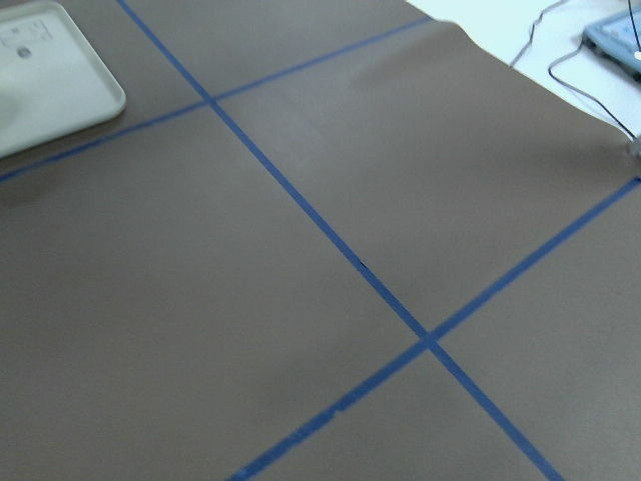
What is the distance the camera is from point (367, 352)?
1.299ft

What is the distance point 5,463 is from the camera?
0.332 metres

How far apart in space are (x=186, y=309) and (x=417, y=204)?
10.23 inches

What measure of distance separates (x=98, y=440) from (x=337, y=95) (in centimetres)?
47.1

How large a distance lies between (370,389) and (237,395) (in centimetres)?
10.6

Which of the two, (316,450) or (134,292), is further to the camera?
(134,292)

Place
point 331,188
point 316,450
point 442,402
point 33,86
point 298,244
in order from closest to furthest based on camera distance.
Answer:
1. point 316,450
2. point 442,402
3. point 298,244
4. point 331,188
5. point 33,86

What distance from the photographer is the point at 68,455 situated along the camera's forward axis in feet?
1.106

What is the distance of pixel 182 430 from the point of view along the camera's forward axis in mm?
351

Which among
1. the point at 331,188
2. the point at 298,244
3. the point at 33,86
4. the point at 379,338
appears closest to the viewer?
the point at 379,338

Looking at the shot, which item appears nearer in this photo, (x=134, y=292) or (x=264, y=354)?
(x=264, y=354)

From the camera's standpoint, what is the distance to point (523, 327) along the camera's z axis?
41.7 centimetres

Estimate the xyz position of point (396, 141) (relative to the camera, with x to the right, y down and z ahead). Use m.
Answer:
(0.090, -0.118, 0.562)

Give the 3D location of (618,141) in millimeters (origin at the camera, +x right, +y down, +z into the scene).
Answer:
(372, -122, 579)

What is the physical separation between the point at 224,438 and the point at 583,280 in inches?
14.20

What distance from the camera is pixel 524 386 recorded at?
0.383 metres

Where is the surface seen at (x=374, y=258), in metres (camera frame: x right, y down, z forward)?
(0.052, 0.019, 0.456)

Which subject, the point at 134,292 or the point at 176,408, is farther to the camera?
the point at 134,292

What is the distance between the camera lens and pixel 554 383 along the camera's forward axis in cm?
38.6

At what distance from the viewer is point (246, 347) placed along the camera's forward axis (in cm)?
39.4

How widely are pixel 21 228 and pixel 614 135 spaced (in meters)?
0.691

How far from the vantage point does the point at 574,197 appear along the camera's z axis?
517 millimetres

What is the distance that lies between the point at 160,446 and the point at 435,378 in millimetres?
221
